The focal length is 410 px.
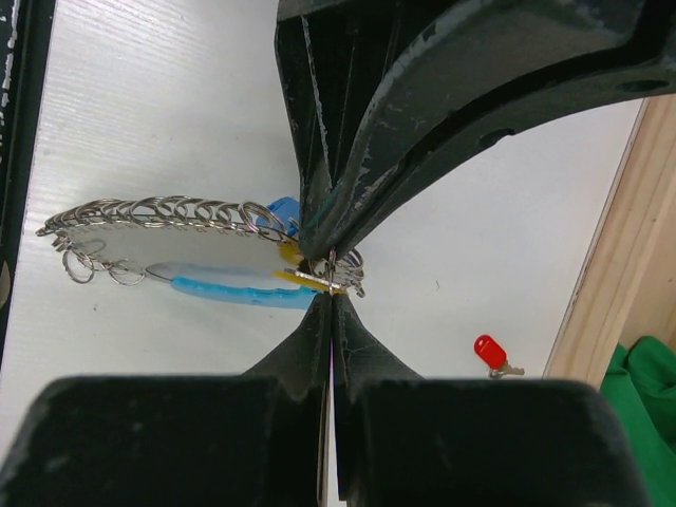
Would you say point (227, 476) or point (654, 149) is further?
point (654, 149)

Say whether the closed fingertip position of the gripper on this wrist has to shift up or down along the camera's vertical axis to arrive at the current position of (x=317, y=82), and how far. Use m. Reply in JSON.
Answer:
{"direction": "up", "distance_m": 0.064}

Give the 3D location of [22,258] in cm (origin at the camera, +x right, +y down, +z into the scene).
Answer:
(-18.5, 0.2, 23.9)

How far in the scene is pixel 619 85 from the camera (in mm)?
71

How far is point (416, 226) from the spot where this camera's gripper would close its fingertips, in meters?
0.21

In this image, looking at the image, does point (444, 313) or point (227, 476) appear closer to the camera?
point (227, 476)

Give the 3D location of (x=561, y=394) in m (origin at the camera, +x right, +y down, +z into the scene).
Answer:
(0.018, 0.011, 0.033)

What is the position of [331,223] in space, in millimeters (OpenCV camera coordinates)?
(-2, -10, 128)

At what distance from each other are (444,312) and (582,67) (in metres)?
0.33

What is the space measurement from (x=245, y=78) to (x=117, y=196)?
4.27 inches

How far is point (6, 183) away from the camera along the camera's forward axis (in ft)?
0.75

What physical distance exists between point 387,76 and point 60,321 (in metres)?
0.27

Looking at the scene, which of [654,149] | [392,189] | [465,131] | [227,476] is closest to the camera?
[227,476]

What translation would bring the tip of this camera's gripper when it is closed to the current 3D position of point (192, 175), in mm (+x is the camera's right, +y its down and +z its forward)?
(-91, -68, 115)

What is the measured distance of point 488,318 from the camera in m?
0.40

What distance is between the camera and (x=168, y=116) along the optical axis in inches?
9.85

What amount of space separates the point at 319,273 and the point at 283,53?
0.247 ft

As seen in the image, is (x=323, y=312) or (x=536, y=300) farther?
(x=536, y=300)

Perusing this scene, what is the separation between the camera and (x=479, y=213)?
366mm

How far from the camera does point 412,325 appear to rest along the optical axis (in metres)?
0.37

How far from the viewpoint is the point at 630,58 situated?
64 mm

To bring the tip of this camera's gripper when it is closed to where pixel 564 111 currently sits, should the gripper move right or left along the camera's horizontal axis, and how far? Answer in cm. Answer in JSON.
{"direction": "right", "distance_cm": 4.9}

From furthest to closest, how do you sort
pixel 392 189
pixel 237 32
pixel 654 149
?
pixel 654 149, pixel 237 32, pixel 392 189

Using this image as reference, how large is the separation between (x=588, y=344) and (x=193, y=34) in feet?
1.47

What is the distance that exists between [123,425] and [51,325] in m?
0.28

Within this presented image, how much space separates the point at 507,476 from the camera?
1.15 inches

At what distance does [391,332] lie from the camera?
36.0 centimetres
